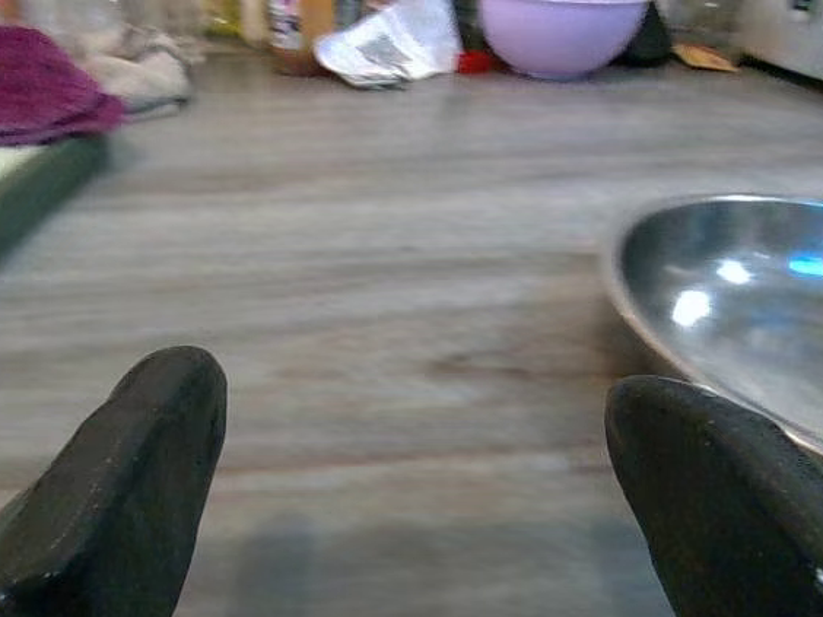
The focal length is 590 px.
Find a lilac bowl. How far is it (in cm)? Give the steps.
Location: (555, 40)
Edges: (488, 40), (629, 40)
Size in the image = 629 - 488 = 141 px
Real size ~ 11.6 cm
Distance from the camera = focal length * real size / size in the image = 590 * 11.6 / 141 = 48.5 cm
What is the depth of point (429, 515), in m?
0.142
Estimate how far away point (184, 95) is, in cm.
41.6
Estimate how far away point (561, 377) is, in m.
0.183
